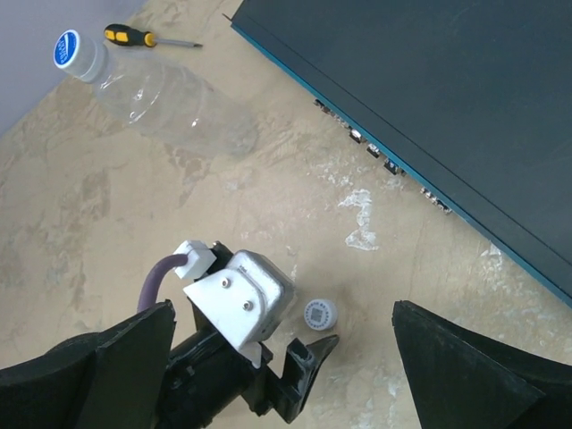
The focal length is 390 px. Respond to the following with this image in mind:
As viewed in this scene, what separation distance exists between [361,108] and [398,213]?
9.8cm

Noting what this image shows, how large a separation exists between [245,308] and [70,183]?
0.557 meters

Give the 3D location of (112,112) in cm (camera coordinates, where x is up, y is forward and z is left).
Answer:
(8.7, 33.1, 14.8)

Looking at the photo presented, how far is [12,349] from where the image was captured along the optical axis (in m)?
0.687

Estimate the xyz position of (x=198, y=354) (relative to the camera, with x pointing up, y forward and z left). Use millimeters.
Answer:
(-93, 258, 58)

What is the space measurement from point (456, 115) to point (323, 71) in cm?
13.0

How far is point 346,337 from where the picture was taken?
1.183ft

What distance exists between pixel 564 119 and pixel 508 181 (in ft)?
0.170

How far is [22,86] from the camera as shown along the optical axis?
70.5cm

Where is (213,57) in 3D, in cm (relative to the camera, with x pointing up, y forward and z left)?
(20.1, 50.0, 9.4)

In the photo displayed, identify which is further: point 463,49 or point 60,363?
point 463,49

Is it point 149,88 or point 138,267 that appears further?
point 138,267

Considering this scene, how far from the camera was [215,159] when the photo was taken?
0.476 meters

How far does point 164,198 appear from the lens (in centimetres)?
51.8

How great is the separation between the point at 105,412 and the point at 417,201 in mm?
302

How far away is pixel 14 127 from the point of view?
0.788 metres

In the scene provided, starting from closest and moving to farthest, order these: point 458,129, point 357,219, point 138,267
point 458,129, point 357,219, point 138,267

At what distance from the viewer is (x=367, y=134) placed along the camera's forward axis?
1.073 feet

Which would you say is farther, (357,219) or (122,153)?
(122,153)

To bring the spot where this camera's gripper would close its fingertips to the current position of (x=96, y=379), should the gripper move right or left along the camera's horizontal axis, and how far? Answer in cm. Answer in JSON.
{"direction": "left", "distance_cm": 4.1}

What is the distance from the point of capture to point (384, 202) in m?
0.356

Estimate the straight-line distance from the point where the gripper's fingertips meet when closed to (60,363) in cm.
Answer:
8.0

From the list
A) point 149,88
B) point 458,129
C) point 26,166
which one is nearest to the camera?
point 458,129

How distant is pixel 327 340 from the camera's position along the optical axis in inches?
13.17

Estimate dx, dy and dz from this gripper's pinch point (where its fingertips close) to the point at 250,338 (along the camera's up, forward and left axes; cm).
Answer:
(-3.5, 8.1, 2.0)

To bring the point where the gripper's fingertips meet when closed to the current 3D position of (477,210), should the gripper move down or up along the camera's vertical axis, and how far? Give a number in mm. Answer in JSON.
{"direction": "up", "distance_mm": 41}

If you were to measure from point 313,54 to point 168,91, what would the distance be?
0.139 meters
